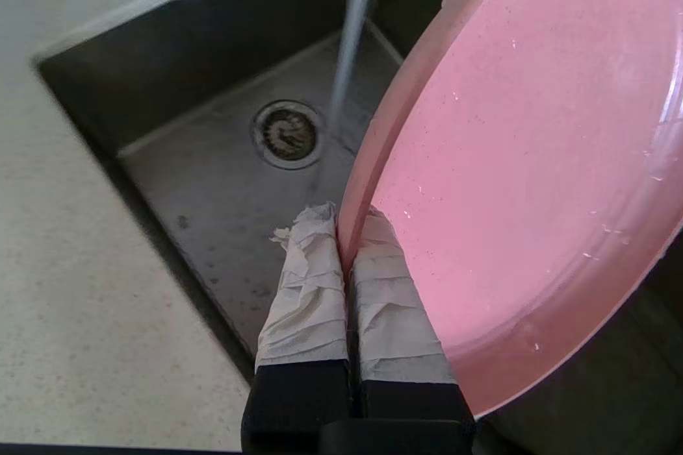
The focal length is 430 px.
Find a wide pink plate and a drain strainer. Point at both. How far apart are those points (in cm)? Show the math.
Wide pink plate: at (533, 167), depth ≈ 17.0 cm
Drain strainer: at (287, 124), depth ≈ 63.5 cm
Difference across the image ≈ 17.9 cm
Depth difference = 63.5 − 17.0 = 46.5 cm
Total distance = √(difference across the image² + depth difference²) = √(17.9² + 46.5²) = 49.8 cm
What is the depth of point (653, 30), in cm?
15.6
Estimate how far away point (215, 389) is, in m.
0.331
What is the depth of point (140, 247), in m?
0.347
